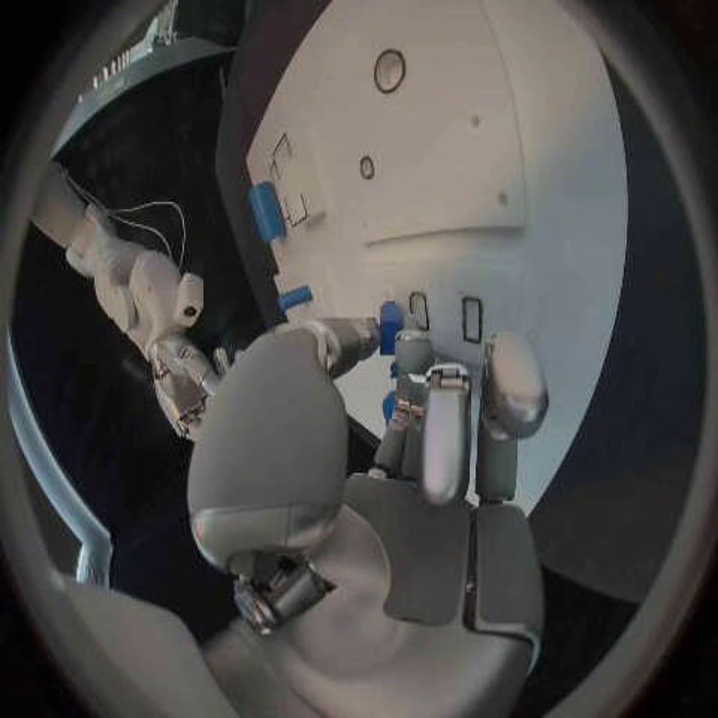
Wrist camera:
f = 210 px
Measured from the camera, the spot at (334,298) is 8.5 in away.
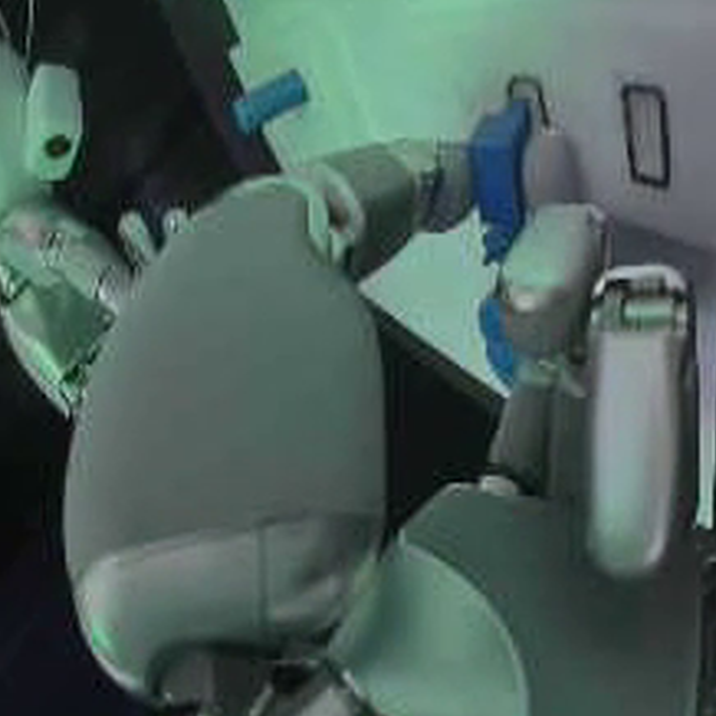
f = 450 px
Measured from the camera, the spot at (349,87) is 7.8 in away.
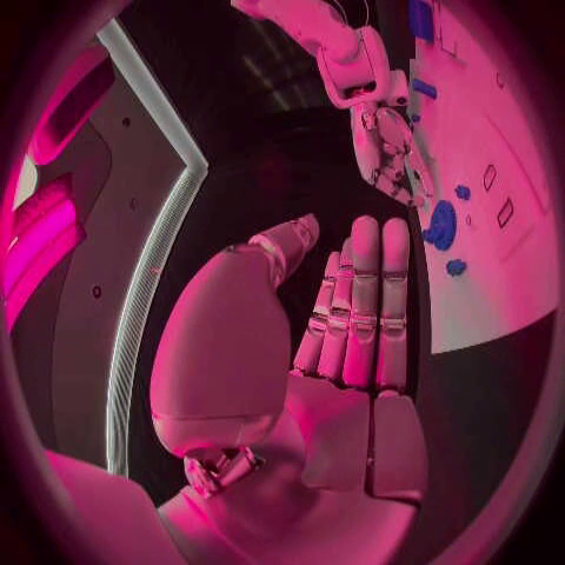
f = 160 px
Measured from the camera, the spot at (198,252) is 38.4 in away.
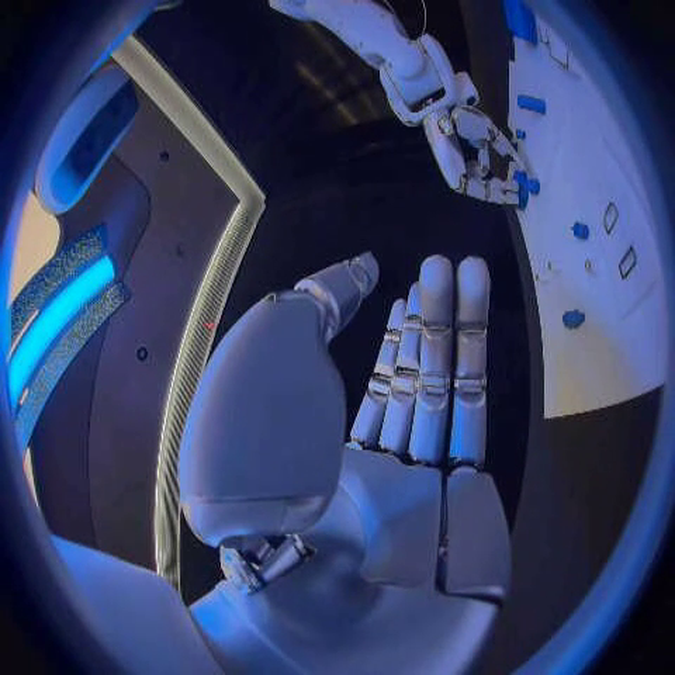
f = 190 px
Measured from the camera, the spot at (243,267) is 48.9 in away.
